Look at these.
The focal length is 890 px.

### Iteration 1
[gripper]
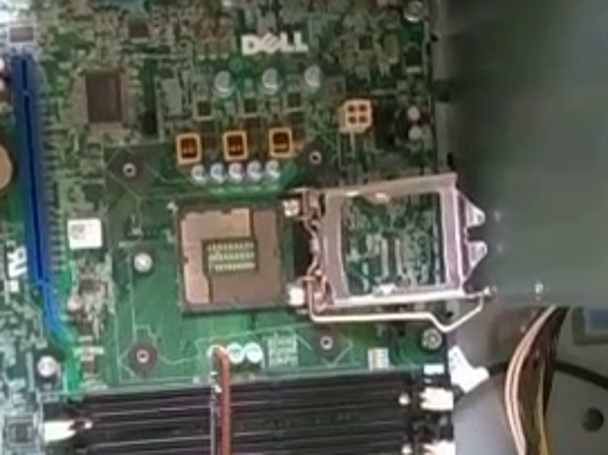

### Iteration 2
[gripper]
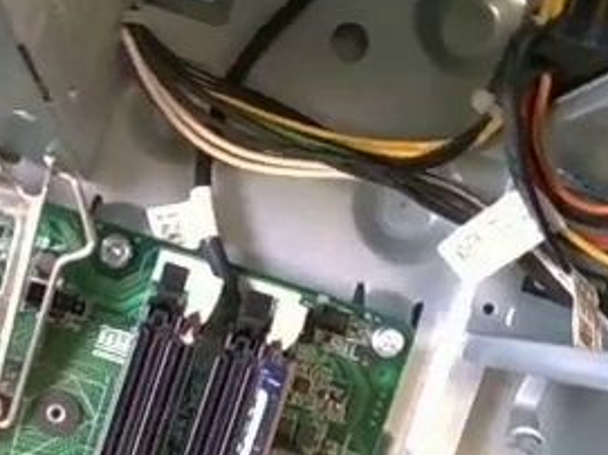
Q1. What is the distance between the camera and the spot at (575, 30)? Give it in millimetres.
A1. Maybe 178 mm.

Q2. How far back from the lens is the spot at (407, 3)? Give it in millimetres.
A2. The spot at (407, 3) sits about 248 mm away.

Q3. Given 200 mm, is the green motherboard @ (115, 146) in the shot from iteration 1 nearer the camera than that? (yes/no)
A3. No

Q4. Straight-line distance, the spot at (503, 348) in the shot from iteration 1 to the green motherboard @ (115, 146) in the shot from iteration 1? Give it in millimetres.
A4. Looks like 183 mm.

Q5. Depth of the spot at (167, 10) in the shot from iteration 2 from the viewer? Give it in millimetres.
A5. 235 mm.

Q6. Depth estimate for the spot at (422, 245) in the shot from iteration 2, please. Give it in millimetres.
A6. Around 244 mm.

